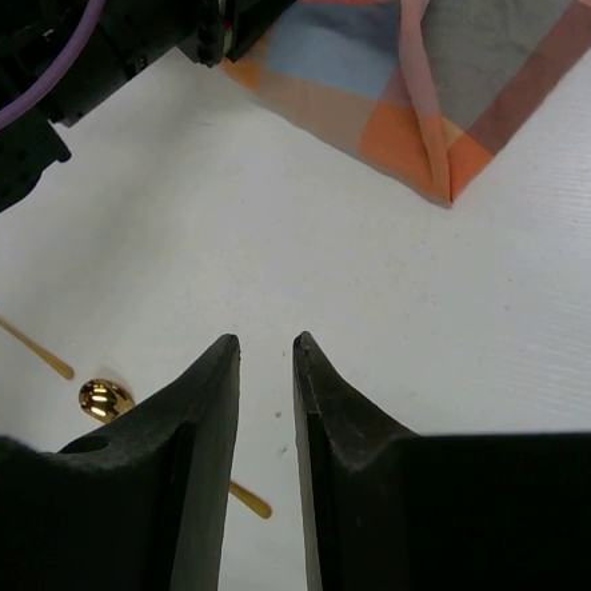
remaining end effector advance to the gold spoon @ (x=104, y=400), in inches? No need to be exact. Return JSON. -> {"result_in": 5}
can u tell if the gold spoon @ (x=104, y=400) is left or right of gripper
Return JSON. -> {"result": "left"}
